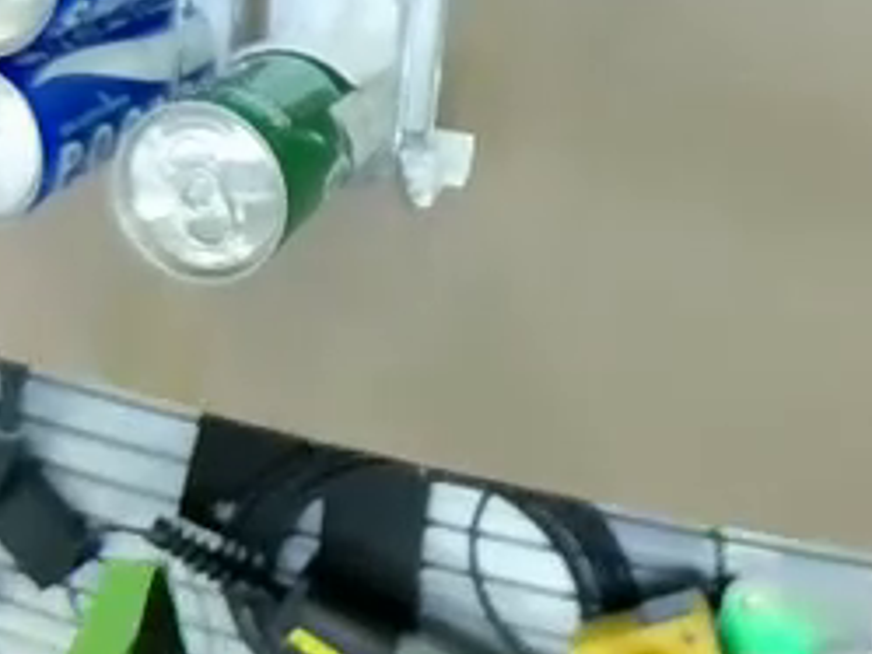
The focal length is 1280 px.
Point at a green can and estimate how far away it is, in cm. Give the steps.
Pixel: (229, 166)
Edges: (181, 98), (299, 228)
Span in pixels = sqrt((299 - 181)**2 + (228 - 98)**2) = 176 px
Real span ~ 4.7 cm
Depth = focal length * real span / span in pixels = 1280 * 4.7 / 176 = 34.2 cm
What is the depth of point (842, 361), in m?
0.477
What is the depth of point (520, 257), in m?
0.482
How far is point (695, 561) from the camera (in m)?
0.681
